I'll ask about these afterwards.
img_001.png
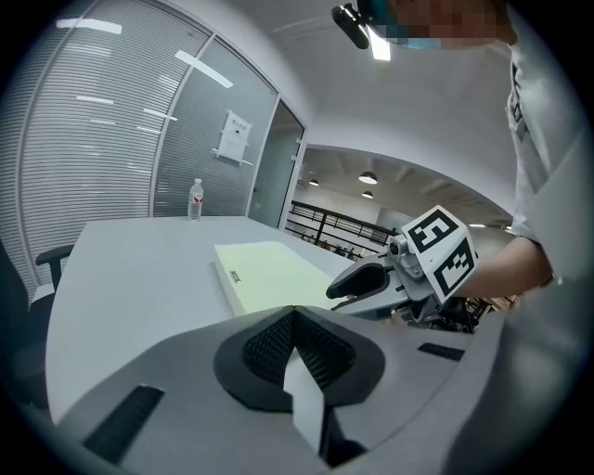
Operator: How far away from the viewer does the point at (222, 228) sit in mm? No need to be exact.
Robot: 680 mm
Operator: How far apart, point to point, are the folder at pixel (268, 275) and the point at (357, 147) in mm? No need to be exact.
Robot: 2466 mm
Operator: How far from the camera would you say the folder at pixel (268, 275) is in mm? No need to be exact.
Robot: 303 mm
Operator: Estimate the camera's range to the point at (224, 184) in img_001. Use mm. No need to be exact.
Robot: 1323 mm
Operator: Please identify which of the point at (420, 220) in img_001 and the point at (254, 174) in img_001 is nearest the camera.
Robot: the point at (420, 220) in img_001
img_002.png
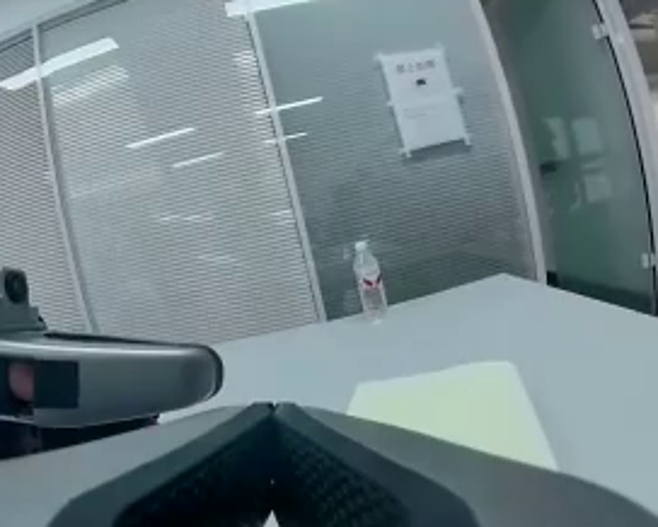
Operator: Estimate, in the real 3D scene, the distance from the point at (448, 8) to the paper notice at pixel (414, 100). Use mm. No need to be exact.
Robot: 525 mm
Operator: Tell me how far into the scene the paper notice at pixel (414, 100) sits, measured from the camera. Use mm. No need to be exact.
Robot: 1534 mm
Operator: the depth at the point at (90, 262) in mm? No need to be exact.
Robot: 1462 mm
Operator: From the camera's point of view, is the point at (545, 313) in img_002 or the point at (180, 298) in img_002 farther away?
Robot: the point at (180, 298) in img_002
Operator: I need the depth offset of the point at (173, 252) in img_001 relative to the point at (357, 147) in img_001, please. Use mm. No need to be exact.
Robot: -1559 mm
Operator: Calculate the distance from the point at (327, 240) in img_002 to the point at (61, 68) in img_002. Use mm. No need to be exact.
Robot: 1519 mm
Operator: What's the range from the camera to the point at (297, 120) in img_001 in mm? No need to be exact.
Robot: 1871 mm
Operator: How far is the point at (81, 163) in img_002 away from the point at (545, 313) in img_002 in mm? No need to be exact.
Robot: 1815 mm
